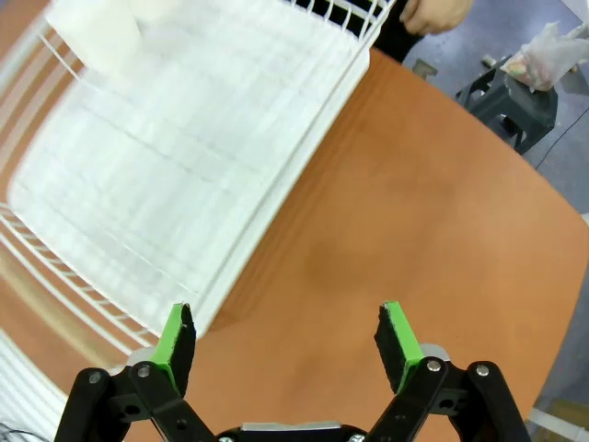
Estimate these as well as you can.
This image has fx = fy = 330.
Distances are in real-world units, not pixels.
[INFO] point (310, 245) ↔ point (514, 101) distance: 994 mm.
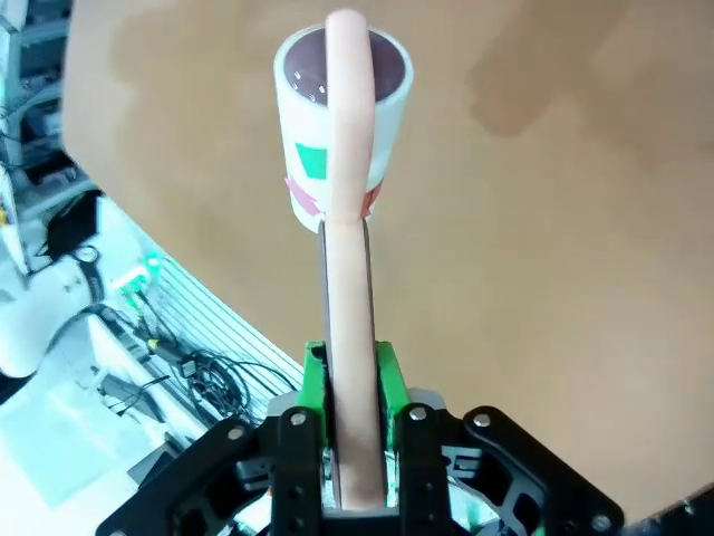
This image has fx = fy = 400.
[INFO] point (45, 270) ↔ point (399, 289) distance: 675 mm.
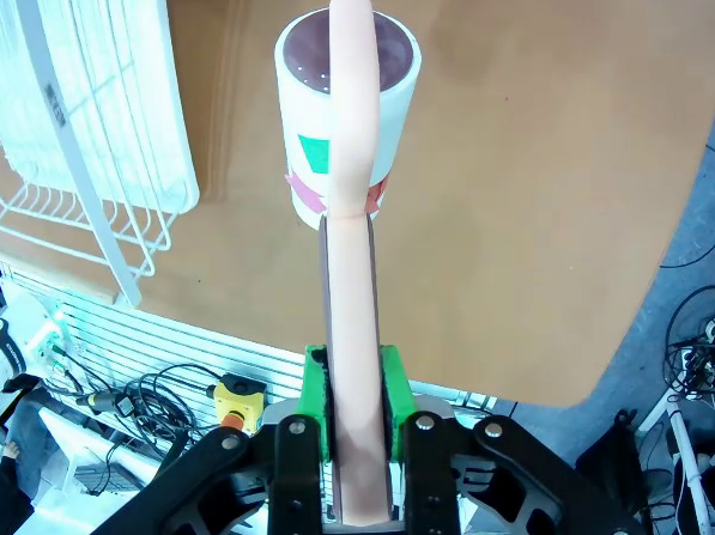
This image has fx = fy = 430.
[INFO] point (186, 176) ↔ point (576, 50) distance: 381 mm.
